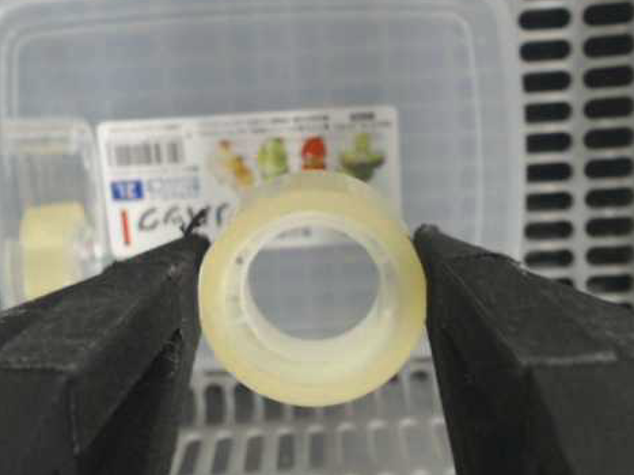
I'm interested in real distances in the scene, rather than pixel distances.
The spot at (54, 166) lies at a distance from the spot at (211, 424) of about 7 inches.
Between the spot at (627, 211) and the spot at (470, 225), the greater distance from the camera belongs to the spot at (627, 211).
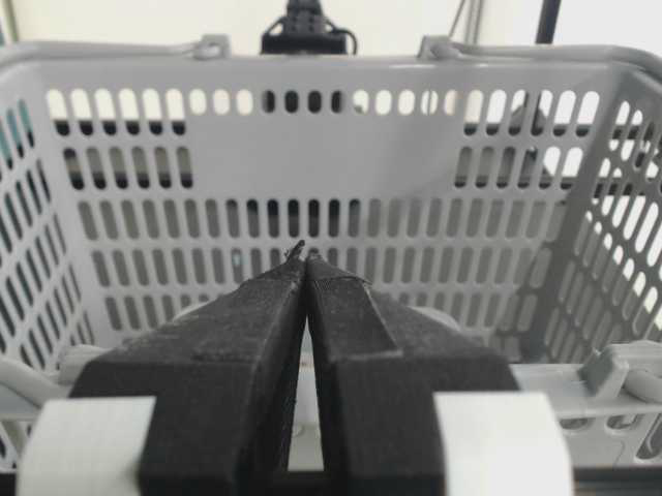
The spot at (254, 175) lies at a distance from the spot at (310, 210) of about 2 inches.
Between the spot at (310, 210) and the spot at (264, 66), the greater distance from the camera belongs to the spot at (310, 210).
